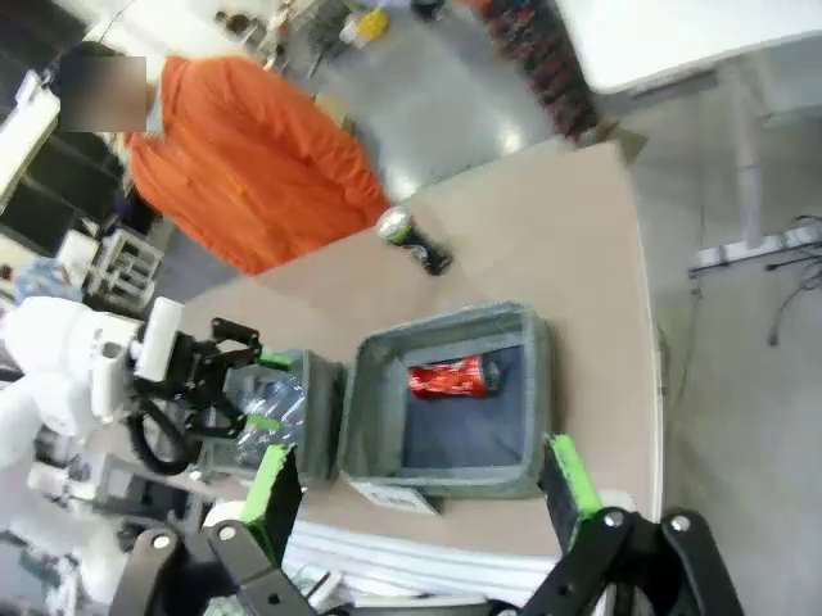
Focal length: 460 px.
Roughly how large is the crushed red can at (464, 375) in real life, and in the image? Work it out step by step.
Actual size ≈ 12.9 cm
Opposite edges: (408, 378), (499, 374)
Apparent size = √((499 - 408)² + (378 - 374)²) = 91 px
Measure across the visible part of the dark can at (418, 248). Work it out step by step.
Actual size ≈ 14.0 cm
Opposite edges: (383, 214), (443, 272)
Apparent size = √((443 - 383)² + (272 - 214)²) = 83 px
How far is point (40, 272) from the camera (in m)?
3.464
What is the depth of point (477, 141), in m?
2.371
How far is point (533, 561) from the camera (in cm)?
60.7
